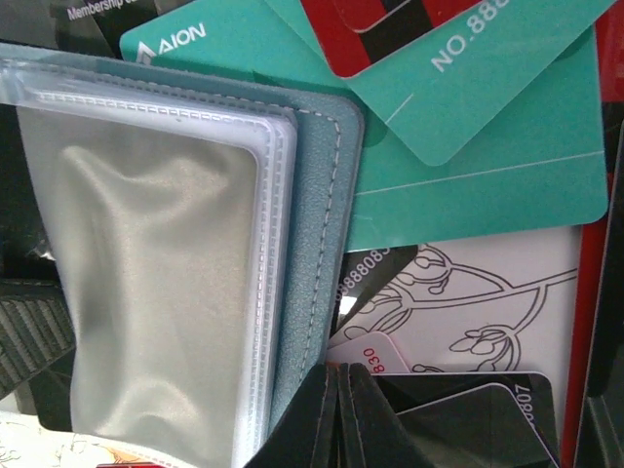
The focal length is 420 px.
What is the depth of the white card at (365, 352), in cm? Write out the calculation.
True size ≈ 1.7 cm
Endpoints: (327, 352), (399, 352)
Size in pixels = 399 - 327 = 72 px
Distance = focal length · true size / size in pixels = 420 · 1.7 / 72 = 9.9 cm
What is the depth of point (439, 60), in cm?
6.5
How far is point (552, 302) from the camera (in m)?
0.078
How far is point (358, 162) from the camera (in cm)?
7.8
